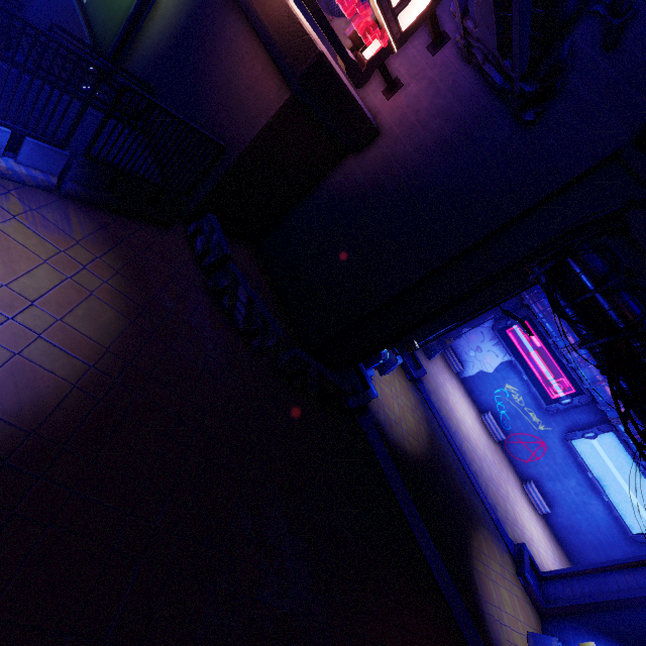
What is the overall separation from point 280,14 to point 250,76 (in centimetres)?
148

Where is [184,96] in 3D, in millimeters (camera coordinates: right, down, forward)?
(-4226, -6901, 9836)

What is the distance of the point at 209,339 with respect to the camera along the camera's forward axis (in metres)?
8.00

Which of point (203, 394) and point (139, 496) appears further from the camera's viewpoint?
point (203, 394)

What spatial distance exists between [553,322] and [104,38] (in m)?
27.1

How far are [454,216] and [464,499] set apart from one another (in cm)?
1297

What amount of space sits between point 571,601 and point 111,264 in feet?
70.2

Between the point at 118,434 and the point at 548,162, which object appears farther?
the point at 548,162

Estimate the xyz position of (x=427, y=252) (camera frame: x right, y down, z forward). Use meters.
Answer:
(2.89, -1.94, 8.95)

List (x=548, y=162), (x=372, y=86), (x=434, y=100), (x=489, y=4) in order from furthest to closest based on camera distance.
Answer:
(x=372, y=86)
(x=434, y=100)
(x=548, y=162)
(x=489, y=4)

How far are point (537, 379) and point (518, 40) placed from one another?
24.6 metres

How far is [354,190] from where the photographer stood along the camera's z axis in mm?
10141

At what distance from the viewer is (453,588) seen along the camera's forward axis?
10281 millimetres

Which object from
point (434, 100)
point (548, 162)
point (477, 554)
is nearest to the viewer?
point (548, 162)

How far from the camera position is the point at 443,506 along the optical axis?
1289 cm

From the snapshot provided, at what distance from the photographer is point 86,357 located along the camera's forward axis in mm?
5590

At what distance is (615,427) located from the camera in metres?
21.6

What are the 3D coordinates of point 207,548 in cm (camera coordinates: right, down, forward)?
(-196, 382, 546)

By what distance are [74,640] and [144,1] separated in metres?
15.2

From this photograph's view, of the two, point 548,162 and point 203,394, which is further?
point 548,162

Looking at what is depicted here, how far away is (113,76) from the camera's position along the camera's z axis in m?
12.0

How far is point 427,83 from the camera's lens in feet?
29.7

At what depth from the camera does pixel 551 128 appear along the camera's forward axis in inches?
297
